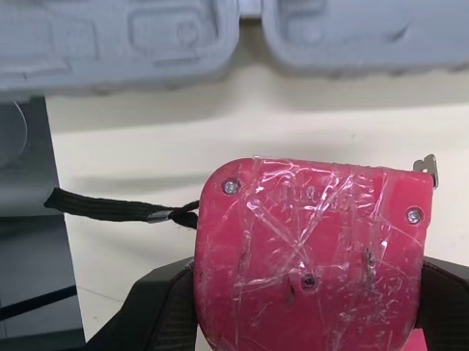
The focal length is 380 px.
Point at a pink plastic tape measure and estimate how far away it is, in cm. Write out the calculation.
Pixel: (309, 255)
Edges: (194, 267), (418, 287)
Size in the image = √((418 − 194)² + (287 − 267)²) = 225 px
Actual size ≈ 5.4 cm
Depth = focal length × actual size ÷ size in the image = 380 × 5.4 ÷ 225 = 9.1 cm
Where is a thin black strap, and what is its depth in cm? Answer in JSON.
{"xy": [96, 208], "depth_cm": 14.2}
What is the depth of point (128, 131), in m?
0.150
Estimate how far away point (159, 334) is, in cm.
6.7
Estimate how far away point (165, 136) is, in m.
0.152
